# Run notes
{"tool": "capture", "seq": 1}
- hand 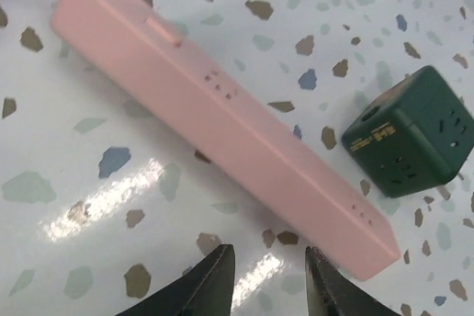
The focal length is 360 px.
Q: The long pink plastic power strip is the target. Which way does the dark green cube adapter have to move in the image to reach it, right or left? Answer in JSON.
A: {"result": "left"}
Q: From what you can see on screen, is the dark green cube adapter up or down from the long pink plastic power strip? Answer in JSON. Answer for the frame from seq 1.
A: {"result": "down"}
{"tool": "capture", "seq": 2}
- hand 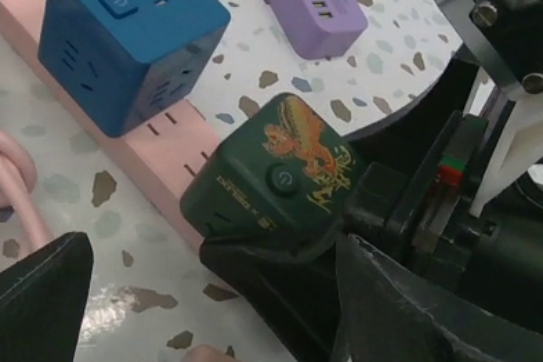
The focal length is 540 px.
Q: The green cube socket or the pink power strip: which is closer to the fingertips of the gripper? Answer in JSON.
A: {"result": "green cube socket"}
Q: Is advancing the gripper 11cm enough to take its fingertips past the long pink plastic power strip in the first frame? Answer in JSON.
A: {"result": true}
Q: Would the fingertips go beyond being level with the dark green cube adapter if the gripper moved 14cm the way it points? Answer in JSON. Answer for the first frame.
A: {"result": true}
